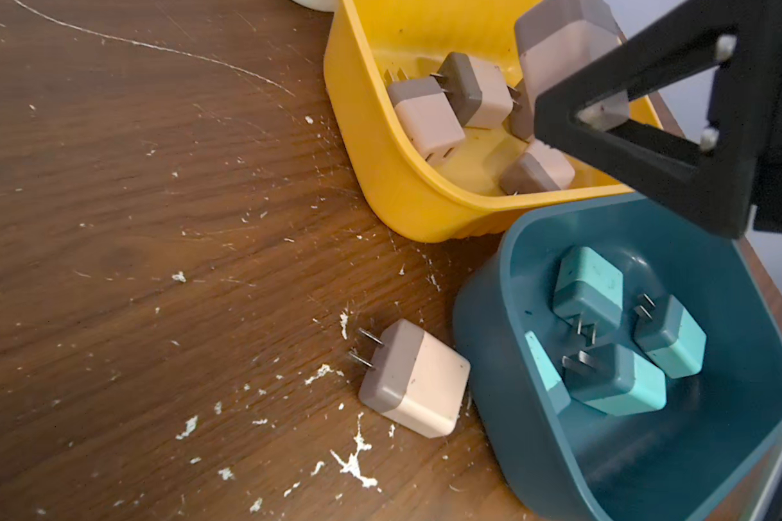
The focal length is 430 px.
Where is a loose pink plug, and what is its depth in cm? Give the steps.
Position in the image: (417, 380)
Edge pixels: (387, 417), (429, 334)
Span in pixels = sqrt((429 - 387)**2 + (417 - 334)**2) = 93 px
Real span ~ 4.3 cm
Depth = focal length * real span / span in pixels = 430 * 4.3 / 93 = 19.9 cm
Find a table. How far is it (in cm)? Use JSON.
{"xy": [52, 144], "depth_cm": 19.2}
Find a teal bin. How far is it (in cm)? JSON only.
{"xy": [493, 410], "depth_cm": 22.4}
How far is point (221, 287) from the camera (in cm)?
20.7
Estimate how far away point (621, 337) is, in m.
0.322
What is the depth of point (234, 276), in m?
0.211
